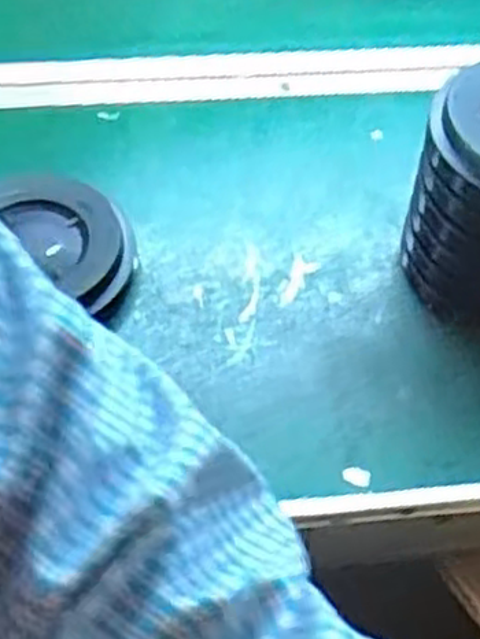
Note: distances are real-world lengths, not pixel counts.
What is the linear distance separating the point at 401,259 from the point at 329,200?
0.074m

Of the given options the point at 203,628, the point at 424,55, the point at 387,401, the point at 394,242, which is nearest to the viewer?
the point at 203,628

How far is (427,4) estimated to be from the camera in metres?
0.830

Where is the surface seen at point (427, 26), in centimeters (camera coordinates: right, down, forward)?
(16.8, -26.1, 83.3)

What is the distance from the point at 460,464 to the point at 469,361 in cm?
7.3

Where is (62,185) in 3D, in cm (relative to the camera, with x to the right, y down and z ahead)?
(-11.4, -8.6, 61.4)

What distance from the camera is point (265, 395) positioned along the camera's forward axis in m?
0.554

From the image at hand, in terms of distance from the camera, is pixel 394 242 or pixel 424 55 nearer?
pixel 394 242

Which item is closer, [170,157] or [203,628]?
[203,628]

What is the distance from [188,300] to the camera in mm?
591

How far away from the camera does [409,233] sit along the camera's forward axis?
615 mm

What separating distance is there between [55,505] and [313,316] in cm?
37.0

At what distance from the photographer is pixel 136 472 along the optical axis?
25.8 cm

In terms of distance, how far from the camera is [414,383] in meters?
0.560

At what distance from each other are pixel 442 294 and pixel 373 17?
0.400 meters

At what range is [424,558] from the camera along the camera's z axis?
2.163ft

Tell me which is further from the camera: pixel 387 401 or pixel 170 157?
pixel 170 157

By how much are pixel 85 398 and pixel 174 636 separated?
66 mm

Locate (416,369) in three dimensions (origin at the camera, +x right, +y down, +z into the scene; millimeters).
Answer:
(109, 31, 566)

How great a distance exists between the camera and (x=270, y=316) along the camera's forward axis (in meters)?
0.585

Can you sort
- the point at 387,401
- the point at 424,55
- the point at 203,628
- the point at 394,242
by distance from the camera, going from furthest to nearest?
the point at 424,55, the point at 394,242, the point at 387,401, the point at 203,628

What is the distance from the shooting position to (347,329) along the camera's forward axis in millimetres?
583

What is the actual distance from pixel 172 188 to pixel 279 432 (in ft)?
0.675
